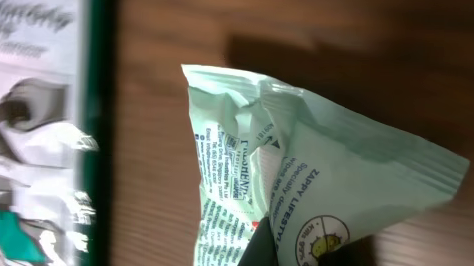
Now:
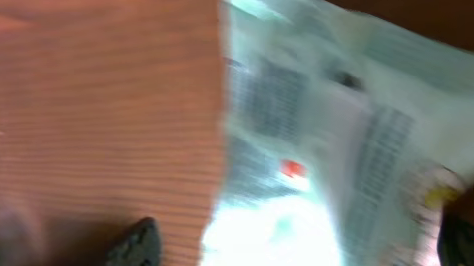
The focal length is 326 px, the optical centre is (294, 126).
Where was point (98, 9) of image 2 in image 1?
out of view
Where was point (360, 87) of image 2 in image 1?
moved
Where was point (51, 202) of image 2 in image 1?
out of view
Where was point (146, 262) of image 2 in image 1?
on the gripper
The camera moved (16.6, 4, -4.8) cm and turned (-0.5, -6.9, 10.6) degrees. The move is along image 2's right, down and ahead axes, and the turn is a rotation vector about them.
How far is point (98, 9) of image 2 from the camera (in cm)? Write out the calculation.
In image 1: out of view, so can't triangulate
Depth by eye ~ 13.6 cm
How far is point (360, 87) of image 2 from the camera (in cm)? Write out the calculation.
In image 1: it moved, so can't triangulate
Depth by eye ~ 8.9 cm
